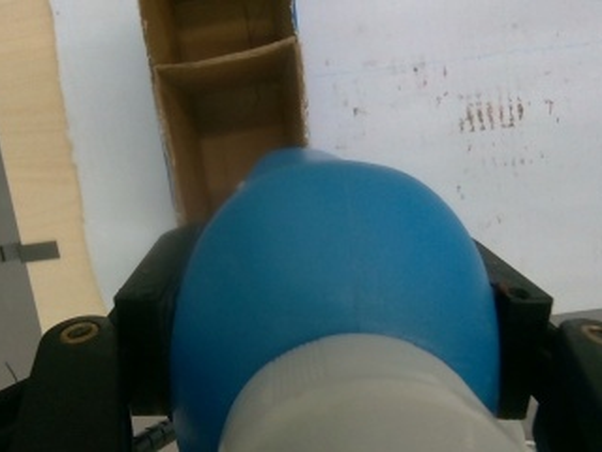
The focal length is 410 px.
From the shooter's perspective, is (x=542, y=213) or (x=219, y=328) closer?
(x=219, y=328)

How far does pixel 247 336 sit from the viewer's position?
2.64 inches

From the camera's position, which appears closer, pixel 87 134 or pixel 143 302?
pixel 143 302

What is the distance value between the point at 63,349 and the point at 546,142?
0.517 m

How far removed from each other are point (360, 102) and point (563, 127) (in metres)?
0.226

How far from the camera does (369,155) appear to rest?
0.449 m

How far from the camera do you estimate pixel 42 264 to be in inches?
17.81

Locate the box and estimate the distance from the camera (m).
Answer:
(226, 113), 0.422 m

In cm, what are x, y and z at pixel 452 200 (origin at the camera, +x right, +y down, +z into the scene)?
(16.8, -2.8, 46.6)

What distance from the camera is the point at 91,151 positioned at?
1.414 feet

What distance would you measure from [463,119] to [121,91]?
36.9 centimetres

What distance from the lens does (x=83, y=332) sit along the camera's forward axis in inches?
2.71

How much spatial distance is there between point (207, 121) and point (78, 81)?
0.484 feet

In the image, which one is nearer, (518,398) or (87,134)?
(518,398)

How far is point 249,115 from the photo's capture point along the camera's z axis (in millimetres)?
425

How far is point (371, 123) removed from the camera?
1.456ft

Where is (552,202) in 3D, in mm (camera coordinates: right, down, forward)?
(281, -26, 476)

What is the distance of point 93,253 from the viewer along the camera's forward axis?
1.474 feet
